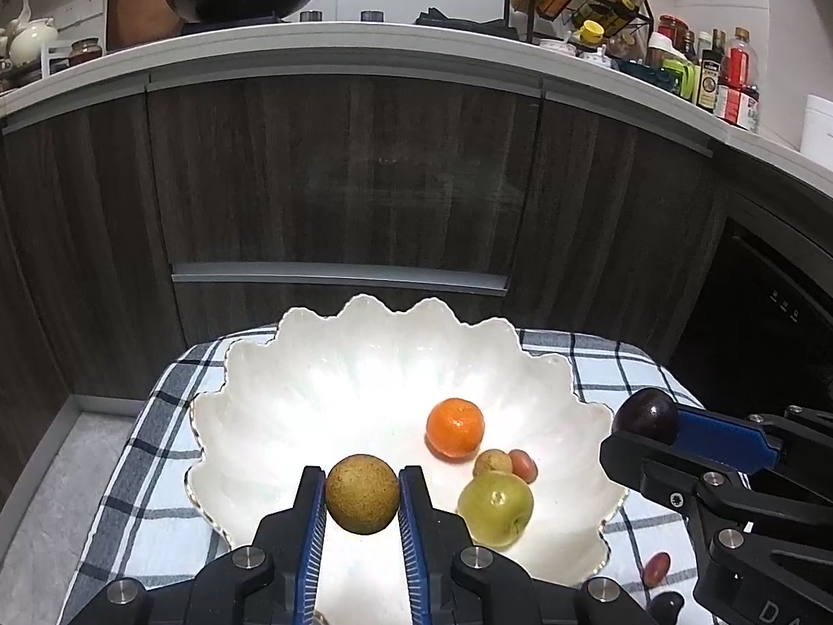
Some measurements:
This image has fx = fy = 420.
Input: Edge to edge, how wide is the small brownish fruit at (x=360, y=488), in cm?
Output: 1.9 cm wide.
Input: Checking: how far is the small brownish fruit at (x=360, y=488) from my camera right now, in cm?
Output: Looks like 10.5 cm.
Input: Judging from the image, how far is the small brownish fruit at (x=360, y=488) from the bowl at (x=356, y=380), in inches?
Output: 9.9 in or so.
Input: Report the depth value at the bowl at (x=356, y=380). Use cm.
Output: About 35.4 cm.
